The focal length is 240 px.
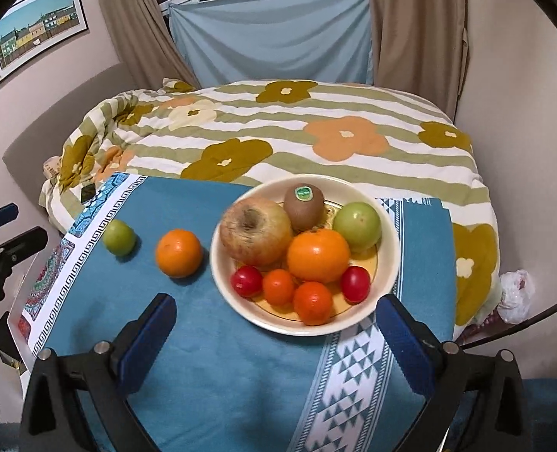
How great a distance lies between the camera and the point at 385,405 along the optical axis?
155 millimetres

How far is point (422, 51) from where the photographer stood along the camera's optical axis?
0.833 m

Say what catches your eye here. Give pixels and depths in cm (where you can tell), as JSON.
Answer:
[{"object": "green fruit", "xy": [119, 237], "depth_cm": 27.3}, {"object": "triangle band", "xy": [351, 375]}, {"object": "cream bowl", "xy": [388, 259], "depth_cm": 22.5}, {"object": "apple", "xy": [255, 233], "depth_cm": 21.9}, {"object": "kiwi", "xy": [304, 206], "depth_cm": 26.3}, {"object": "flowered striped quilt", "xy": [293, 128], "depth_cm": 78.0}]

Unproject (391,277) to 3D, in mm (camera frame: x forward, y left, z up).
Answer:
(203, -107, -48)

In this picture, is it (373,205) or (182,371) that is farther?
(373,205)

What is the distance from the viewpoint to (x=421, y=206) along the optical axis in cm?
28.5

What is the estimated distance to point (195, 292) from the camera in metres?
0.254

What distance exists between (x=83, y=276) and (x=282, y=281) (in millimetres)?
330

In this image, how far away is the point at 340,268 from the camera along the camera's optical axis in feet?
0.676

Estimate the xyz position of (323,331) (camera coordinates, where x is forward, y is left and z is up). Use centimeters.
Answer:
(18.2, -3.7, -8.8)

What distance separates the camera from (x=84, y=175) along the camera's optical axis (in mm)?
807

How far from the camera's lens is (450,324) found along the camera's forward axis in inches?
7.20

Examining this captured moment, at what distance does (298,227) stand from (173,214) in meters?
0.199

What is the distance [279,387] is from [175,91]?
177.2cm

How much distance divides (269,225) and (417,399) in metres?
0.229

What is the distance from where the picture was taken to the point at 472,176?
0.516 metres

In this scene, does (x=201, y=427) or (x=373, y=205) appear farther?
(x=373, y=205)
